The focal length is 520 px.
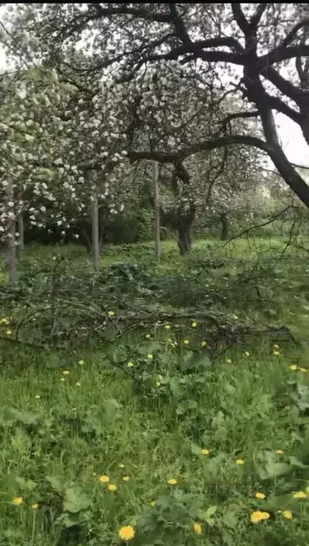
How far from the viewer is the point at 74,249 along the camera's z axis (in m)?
17.6

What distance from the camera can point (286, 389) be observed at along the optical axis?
3.64 meters

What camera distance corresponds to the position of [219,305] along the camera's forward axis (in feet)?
20.7

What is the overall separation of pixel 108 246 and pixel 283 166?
1283 cm

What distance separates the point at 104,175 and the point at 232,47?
3.27 meters

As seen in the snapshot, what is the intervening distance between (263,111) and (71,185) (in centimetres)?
503

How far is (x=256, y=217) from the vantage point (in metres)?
15.5

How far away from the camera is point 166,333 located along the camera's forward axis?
491 cm

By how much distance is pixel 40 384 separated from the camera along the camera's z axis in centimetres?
392

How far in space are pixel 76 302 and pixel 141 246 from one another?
14.5 m

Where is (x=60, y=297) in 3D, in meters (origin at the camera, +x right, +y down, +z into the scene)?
(-1.07, 0.28, 6.00)

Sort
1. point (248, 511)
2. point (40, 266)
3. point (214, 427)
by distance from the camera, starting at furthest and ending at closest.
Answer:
point (40, 266), point (214, 427), point (248, 511)

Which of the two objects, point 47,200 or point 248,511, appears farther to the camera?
point 47,200

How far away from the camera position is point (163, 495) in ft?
7.40

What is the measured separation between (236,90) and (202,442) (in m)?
5.62

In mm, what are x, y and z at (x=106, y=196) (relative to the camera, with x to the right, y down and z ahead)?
(-1267, -2003, 13766)

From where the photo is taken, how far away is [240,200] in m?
21.8

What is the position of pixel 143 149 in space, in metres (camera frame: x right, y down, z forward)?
(-0.18, -2.06, 8.79)

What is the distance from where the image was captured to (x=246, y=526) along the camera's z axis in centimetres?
222

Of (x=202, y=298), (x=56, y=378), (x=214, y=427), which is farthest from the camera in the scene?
(x=202, y=298)

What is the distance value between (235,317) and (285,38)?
10.7 ft

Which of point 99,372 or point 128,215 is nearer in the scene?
point 99,372

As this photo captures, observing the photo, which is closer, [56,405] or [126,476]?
[126,476]
